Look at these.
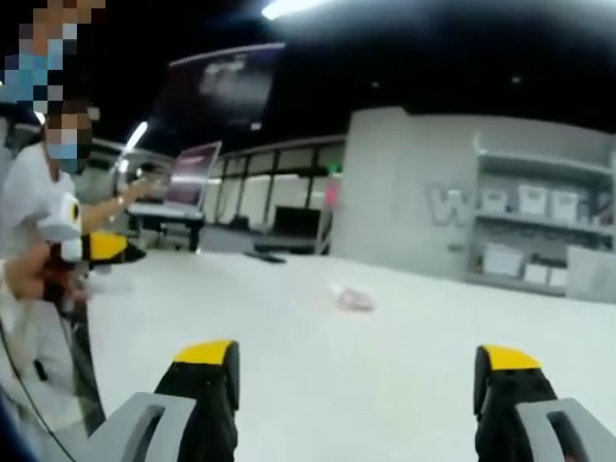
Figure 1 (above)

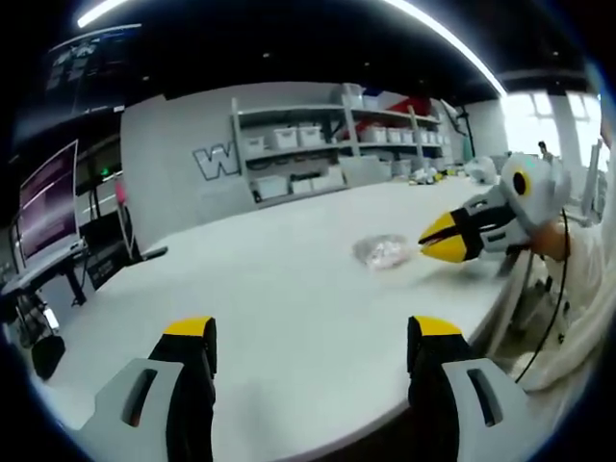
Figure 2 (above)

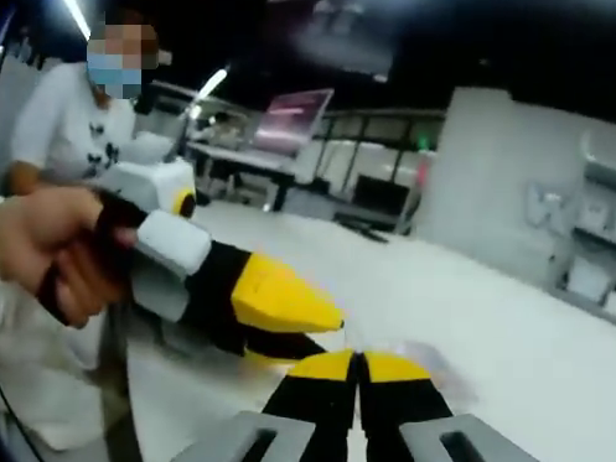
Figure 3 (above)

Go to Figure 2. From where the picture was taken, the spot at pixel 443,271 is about 21 centimetres away.
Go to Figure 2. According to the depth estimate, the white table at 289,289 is 25 centimetres from the camera.
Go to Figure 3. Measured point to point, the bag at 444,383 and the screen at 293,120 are 76 centimetres apart.
